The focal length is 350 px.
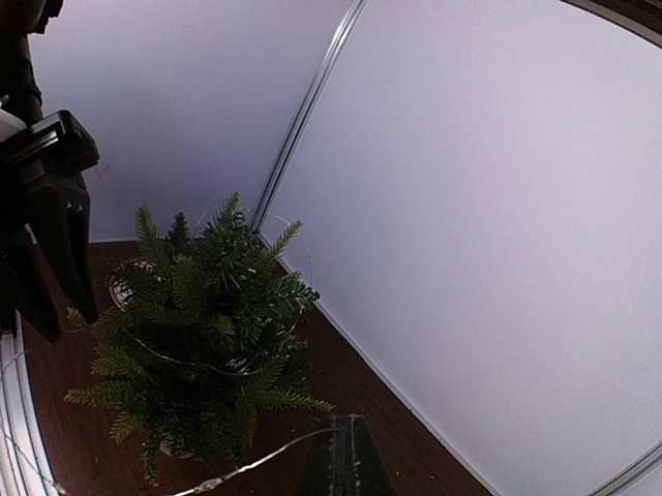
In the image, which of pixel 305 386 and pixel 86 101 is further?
pixel 86 101

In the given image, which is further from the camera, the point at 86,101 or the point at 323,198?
the point at 323,198

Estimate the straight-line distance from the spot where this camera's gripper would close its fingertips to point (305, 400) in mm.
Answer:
254

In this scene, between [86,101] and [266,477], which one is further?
[86,101]

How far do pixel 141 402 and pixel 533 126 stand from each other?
0.740 meters

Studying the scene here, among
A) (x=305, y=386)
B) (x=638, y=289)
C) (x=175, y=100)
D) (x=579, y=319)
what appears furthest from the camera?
(x=175, y=100)

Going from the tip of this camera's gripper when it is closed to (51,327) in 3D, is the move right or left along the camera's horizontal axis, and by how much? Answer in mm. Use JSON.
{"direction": "left", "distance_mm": 153}

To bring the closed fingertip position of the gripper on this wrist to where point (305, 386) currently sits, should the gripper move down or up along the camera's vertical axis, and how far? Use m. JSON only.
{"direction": "down", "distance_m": 0.105}

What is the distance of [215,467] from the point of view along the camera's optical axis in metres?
0.449

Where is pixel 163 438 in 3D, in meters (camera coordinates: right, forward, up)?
(-0.162, 0.268, -0.182)

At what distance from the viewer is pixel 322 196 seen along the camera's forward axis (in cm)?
94.6

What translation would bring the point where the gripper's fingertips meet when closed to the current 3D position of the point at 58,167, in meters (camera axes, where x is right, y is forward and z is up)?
(-0.138, 0.040, 0.093)

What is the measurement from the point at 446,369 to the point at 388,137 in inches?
21.61

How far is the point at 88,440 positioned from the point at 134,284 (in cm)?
35.4

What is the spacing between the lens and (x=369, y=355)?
0.859 metres

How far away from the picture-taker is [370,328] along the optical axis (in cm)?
85.8

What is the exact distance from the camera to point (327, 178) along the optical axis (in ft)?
3.048

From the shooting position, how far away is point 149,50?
590mm

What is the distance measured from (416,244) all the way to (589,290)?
0.384 meters

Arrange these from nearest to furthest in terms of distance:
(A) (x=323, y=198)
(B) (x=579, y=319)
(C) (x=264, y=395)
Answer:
(C) (x=264, y=395) → (B) (x=579, y=319) → (A) (x=323, y=198)

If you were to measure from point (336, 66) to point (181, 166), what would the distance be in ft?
1.639

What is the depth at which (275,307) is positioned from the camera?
32.1 centimetres

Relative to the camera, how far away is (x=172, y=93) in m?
0.689

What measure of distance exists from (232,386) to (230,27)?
742mm

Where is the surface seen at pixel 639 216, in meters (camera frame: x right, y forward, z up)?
(0.535, 0.456, 0.051)

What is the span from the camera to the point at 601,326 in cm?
50.8

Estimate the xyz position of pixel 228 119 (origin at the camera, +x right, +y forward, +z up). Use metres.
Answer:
(-0.277, 0.832, 0.323)
